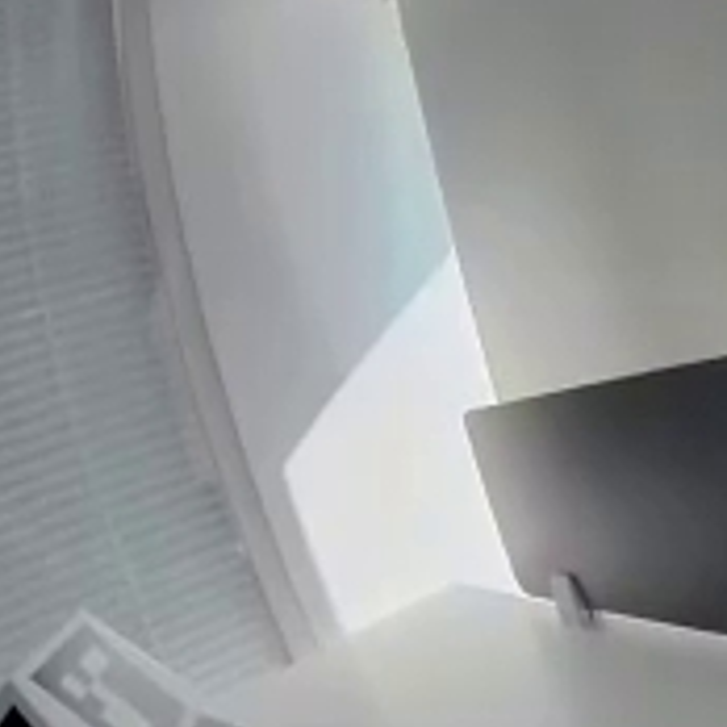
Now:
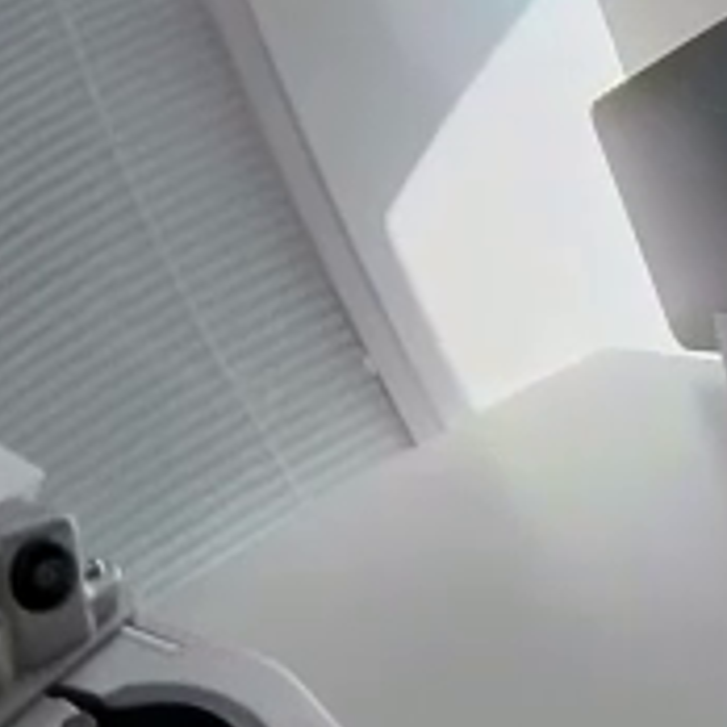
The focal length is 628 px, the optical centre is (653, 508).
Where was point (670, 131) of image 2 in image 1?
[529, 442]
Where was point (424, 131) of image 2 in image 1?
[322, 394]
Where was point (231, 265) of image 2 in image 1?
[147, 489]
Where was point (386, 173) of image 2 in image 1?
[287, 427]
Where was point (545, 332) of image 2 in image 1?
[408, 567]
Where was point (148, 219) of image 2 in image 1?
[78, 437]
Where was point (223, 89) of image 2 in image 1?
[159, 335]
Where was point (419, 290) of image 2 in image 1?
[307, 527]
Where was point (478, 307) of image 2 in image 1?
[354, 544]
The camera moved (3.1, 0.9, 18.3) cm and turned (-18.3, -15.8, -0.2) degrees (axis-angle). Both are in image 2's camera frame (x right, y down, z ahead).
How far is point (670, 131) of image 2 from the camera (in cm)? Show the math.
Same point in image 1: (529, 442)
Lens distortion: too large to triangulate
Estimated depth ≈ 42.9 cm
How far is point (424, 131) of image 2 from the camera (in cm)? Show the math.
Same point in image 1: (322, 394)
Lens distortion: too large to triangulate
Estimated depth ≈ 65.0 cm
